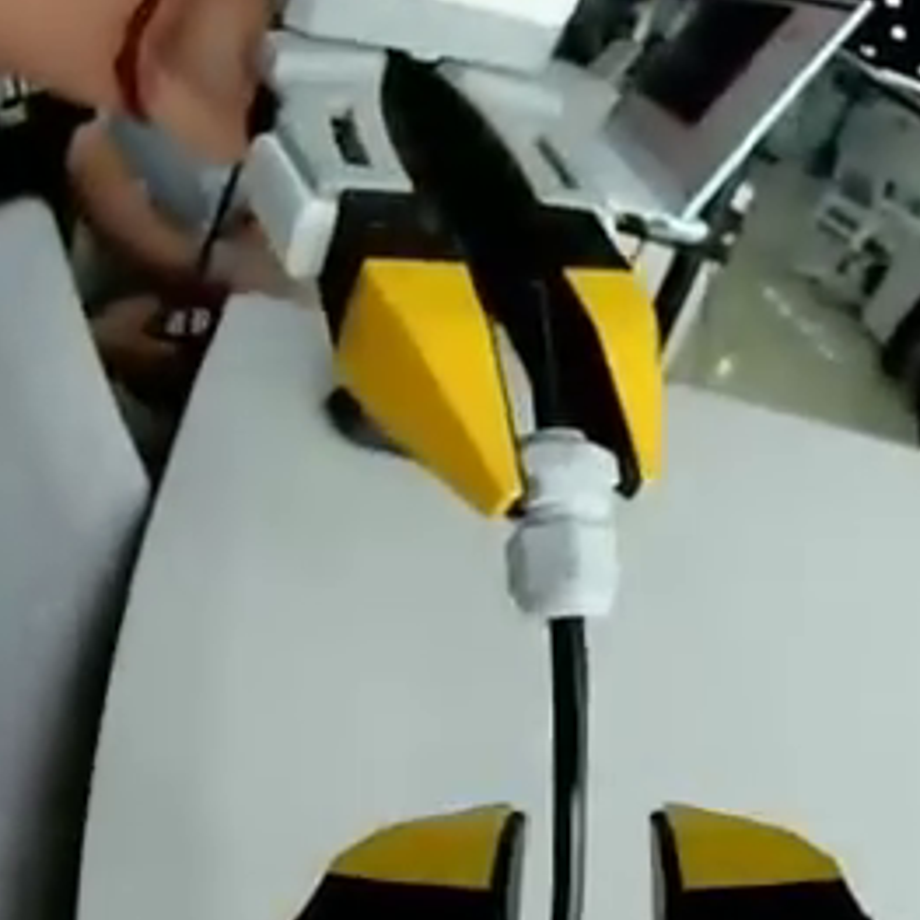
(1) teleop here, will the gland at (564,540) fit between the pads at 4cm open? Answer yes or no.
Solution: yes
